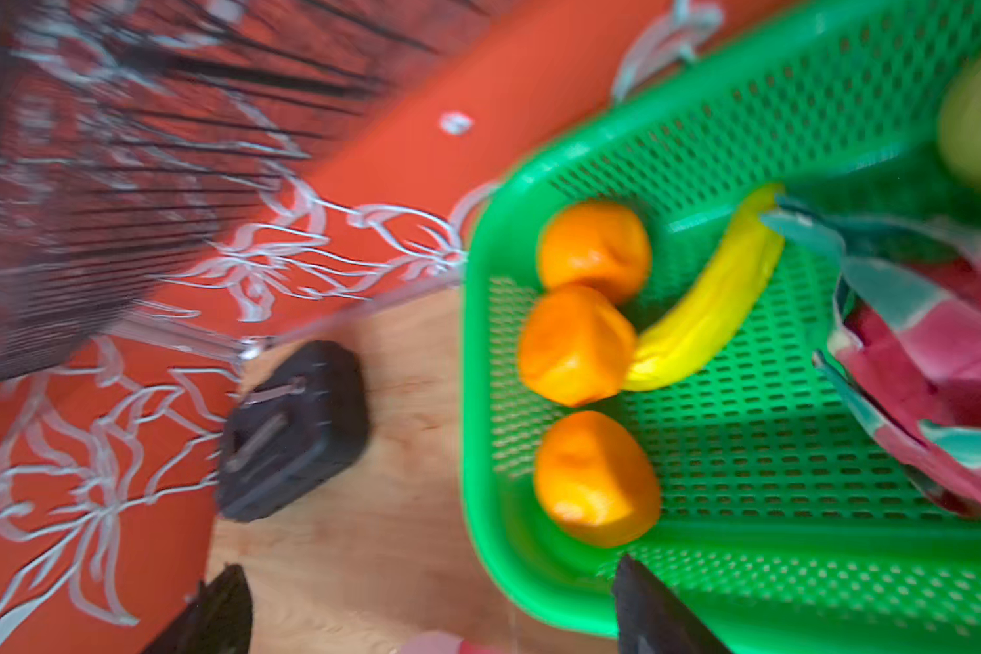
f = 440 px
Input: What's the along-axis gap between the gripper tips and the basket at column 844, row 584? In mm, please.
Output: 53 mm
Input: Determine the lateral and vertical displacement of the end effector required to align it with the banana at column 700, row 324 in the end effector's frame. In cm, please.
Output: 16 cm to the right, 3 cm down
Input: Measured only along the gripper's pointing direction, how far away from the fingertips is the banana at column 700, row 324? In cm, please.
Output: 18 cm
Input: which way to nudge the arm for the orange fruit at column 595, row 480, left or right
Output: right
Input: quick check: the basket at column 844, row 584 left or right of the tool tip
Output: right
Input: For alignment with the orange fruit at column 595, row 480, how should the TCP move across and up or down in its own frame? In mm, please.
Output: 94 mm to the right, 95 mm down
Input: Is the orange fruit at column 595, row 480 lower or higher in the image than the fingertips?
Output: higher
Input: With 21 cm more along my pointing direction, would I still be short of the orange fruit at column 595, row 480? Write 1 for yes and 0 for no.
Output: 0
